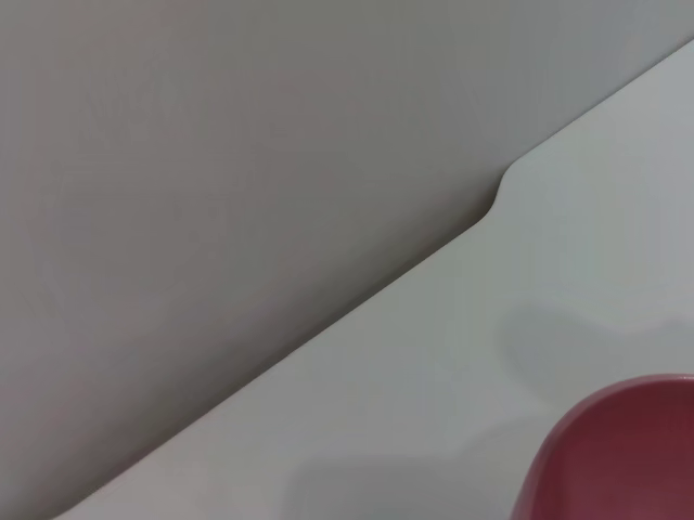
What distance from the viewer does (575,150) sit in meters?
0.475

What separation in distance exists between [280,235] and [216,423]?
0.376 feet

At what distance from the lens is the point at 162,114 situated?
0.281 metres

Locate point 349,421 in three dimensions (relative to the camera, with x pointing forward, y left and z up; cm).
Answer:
(36.8, -0.6, -8.9)

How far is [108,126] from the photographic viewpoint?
27.0 cm

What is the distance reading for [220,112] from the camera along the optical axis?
29.8cm

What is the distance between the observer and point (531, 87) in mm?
436

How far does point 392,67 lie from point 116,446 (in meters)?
0.267

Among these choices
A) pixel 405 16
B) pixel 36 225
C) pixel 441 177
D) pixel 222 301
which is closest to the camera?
pixel 36 225

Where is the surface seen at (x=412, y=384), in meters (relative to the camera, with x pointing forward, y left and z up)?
(0.376, -0.041, -0.069)

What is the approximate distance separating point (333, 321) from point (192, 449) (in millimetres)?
129

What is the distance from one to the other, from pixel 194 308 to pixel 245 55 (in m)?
0.142

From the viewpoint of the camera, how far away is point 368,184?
15.40 inches

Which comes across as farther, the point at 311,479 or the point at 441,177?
the point at 441,177

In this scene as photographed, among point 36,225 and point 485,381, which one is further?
point 485,381

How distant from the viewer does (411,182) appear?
41.6 cm

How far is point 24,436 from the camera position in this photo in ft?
1.119

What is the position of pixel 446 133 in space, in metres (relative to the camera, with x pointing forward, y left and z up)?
(0.408, -0.066, 0.080)

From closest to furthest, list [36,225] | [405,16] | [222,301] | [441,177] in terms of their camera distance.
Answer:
1. [36,225]
2. [405,16]
3. [222,301]
4. [441,177]

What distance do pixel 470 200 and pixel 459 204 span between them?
0.011 metres

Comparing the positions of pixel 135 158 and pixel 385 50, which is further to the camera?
pixel 385 50

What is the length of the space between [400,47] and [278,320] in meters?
0.179

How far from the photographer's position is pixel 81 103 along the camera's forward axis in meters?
0.257
